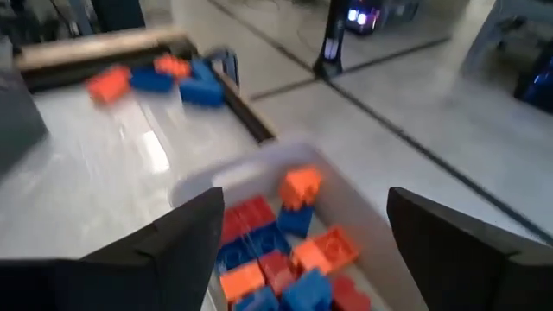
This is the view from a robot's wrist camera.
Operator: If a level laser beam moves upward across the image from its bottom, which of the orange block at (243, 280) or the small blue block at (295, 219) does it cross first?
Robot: The orange block.
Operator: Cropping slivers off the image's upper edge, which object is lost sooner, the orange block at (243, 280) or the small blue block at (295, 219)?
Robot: The small blue block.
